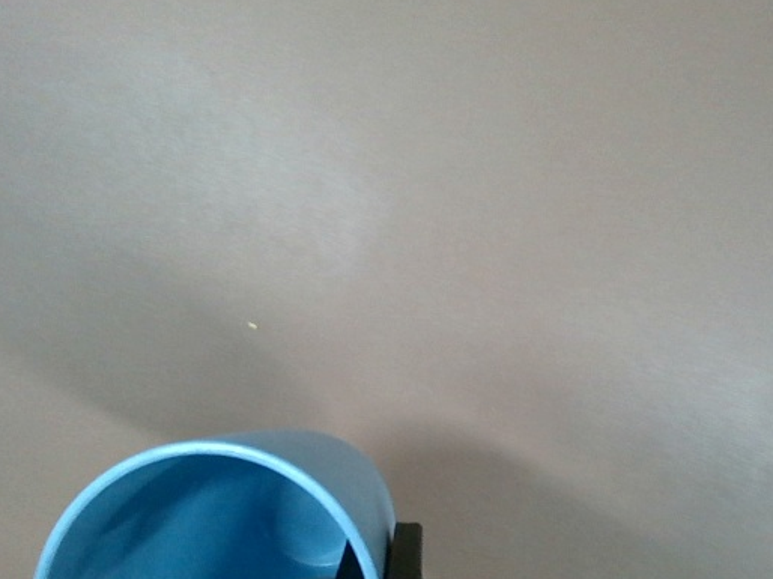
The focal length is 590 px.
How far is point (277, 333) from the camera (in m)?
0.300
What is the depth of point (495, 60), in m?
0.279
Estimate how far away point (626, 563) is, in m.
0.305
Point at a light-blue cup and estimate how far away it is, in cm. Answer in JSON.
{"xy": [248, 518], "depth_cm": 21.5}
